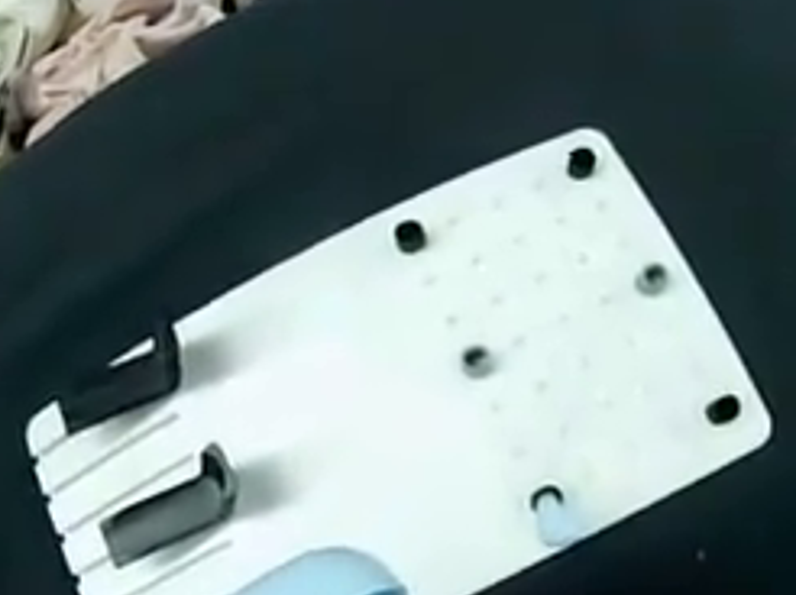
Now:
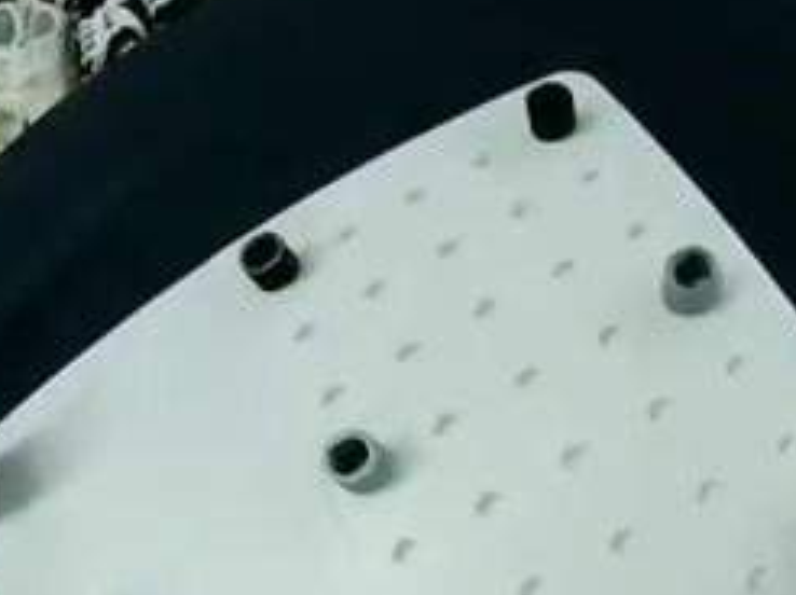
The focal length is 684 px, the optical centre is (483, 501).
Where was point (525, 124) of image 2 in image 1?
[564, 167]
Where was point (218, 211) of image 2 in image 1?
[350, 186]
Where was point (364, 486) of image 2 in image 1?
[477, 375]
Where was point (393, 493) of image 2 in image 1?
[491, 379]
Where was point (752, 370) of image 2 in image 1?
[679, 327]
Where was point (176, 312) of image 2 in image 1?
[337, 255]
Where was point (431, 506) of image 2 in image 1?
[512, 386]
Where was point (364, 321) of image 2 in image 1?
[469, 279]
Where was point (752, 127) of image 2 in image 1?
[695, 177]
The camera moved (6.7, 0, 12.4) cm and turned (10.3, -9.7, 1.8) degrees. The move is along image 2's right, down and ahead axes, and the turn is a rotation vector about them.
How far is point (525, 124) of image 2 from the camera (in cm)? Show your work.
Match in image 1: (564, 167)
Lens distortion: too large to triangulate
Estimated depth ≈ 15.9 cm
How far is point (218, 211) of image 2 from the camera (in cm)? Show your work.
Match in image 1: (350, 186)
Lens distortion: too large to triangulate
Estimated depth ≈ 18.3 cm
